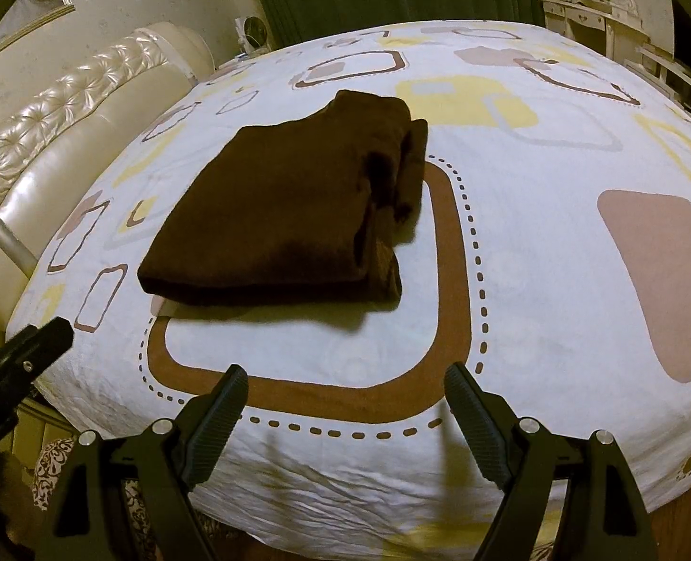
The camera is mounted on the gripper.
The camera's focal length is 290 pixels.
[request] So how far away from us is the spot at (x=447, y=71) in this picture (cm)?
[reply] 39.1 centimetres
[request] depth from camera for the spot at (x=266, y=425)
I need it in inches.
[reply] 5.7 inches
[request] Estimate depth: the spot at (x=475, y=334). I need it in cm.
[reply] 14.2 centimetres
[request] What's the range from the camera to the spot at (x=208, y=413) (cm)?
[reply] 7.8 centimetres
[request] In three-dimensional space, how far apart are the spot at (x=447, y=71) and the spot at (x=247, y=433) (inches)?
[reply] 22.3 inches
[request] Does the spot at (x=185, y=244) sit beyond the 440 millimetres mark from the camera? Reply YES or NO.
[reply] NO
